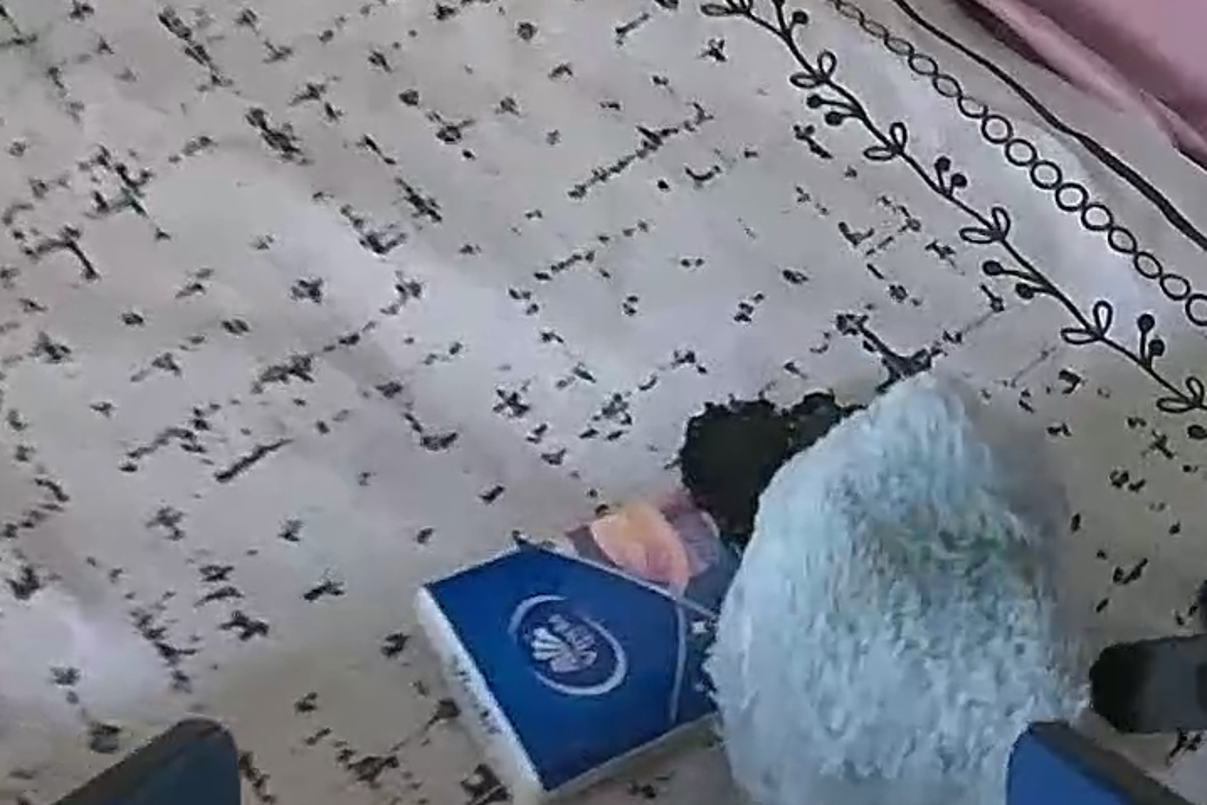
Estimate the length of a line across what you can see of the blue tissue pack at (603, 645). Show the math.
Physical size: about 5.0 cm
Edges: (556, 542), (651, 751)
Size in the image = sqrt((651 - 556)^2 + (751 - 542)^2) = 230 px
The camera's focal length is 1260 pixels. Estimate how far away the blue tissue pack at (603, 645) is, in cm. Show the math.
Depth = focal length * physical size / size in the image = 1260 * 5.0 / 230 = 27.4 cm
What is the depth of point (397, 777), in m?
0.260
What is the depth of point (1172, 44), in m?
0.447
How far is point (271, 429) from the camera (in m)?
0.305
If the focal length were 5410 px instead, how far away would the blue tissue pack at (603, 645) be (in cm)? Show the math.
Depth = focal length * physical size / size in the image = 5410 * 5.0 / 230 = 117.6 cm
